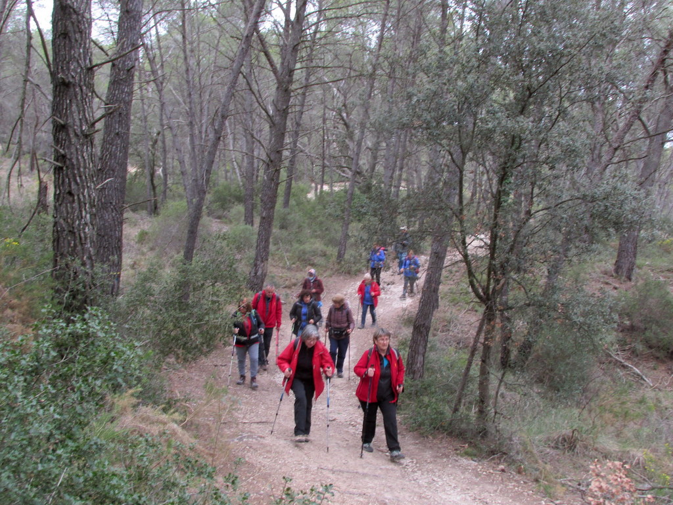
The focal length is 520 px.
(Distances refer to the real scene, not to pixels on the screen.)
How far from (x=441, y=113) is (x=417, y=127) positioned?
1.48 feet

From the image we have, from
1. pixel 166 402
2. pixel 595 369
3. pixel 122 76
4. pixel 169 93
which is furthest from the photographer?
pixel 169 93

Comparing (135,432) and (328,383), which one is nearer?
(135,432)

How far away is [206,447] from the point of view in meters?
5.93

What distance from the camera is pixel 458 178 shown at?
8.80 m

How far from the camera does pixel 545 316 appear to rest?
287 inches

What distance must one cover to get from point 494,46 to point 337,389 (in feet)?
22.0

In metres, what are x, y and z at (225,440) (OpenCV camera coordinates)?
(-1.39, 2.35, 6.55)

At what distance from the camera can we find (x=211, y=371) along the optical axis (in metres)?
10.2

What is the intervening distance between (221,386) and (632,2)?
565 inches

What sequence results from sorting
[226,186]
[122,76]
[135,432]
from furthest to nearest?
1. [226,186]
2. [122,76]
3. [135,432]

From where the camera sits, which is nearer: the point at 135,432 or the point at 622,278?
the point at 135,432

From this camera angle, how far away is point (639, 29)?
12.1m

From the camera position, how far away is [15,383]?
10.5 feet

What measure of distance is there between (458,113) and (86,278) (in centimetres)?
526

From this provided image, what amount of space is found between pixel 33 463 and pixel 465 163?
6.71m

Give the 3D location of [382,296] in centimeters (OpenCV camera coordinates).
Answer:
(155, 149, 1775)

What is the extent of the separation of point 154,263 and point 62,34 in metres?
3.58

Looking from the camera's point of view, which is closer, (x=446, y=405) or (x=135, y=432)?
(x=135, y=432)

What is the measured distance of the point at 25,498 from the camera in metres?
2.88

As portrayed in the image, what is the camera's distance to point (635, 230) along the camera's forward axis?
8.01m

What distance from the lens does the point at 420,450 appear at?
775cm

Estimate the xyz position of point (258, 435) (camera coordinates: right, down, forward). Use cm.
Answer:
(-108, 254, 725)
